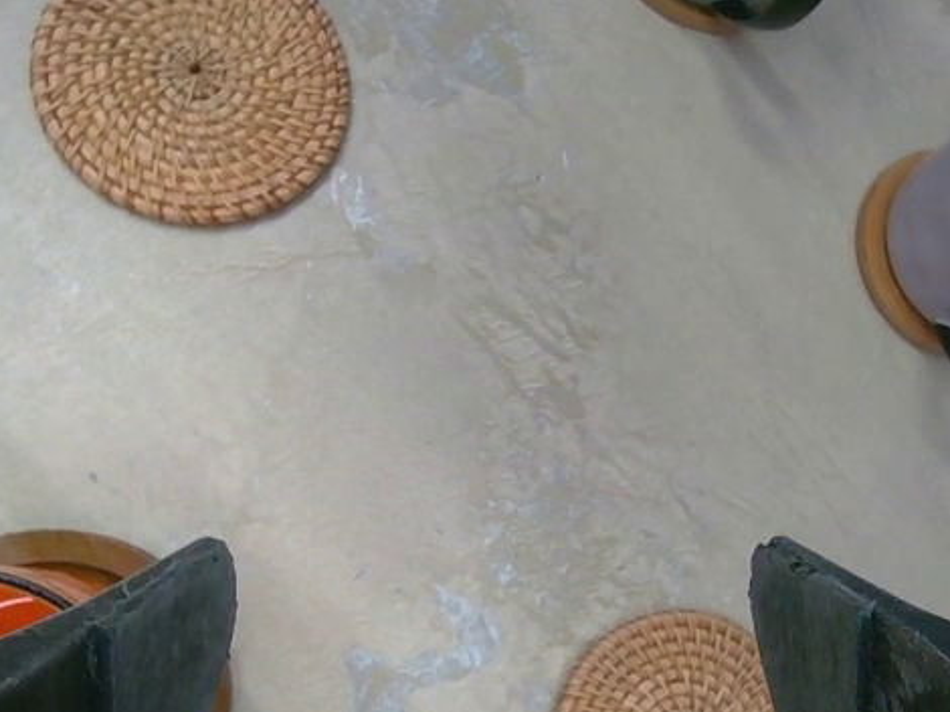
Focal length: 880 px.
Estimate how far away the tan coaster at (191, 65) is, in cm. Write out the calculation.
True size ≈ 10.6 cm
Edges: (35, 95), (348, 95)
Size in the image = 348 − 35 = 313 px
Distance from the camera = focal length × true size / size in the image = 880 × 10.6 / 313 = 29.8 cm
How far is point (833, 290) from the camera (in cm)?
35.8
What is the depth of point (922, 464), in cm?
35.8
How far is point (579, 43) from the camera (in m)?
0.346
